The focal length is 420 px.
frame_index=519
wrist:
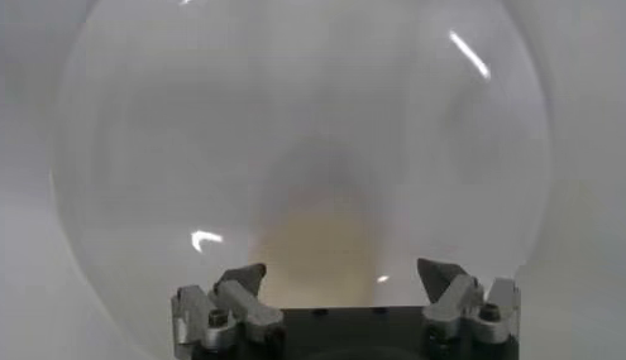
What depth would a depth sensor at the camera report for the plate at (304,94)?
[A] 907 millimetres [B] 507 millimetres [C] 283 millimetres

C

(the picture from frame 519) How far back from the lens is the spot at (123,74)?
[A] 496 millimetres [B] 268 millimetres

B

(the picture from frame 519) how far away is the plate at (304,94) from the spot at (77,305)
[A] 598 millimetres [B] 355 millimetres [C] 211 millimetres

C

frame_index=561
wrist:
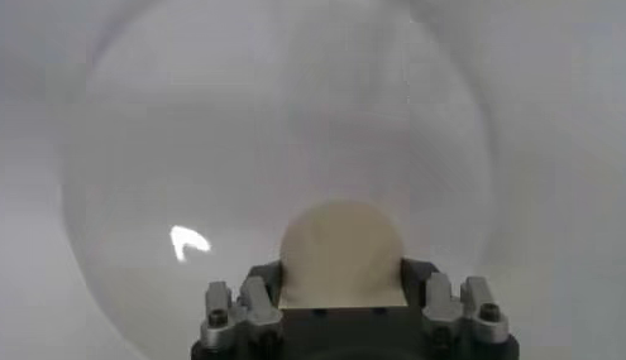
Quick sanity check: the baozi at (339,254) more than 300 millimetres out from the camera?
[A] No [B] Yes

A

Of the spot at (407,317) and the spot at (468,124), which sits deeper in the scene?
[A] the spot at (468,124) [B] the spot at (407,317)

A

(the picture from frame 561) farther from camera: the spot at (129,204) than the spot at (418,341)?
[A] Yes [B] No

A

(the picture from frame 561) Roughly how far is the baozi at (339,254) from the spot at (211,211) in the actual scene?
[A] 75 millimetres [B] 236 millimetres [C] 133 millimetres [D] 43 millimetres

C

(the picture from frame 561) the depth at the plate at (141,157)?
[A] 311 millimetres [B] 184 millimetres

A

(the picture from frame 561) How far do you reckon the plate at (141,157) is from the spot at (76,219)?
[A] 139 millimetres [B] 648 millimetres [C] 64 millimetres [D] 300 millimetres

C

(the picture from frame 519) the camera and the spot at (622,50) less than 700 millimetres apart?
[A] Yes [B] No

A

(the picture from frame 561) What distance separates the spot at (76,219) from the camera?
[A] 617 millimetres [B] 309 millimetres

B

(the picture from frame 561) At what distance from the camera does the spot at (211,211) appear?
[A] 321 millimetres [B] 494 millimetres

A

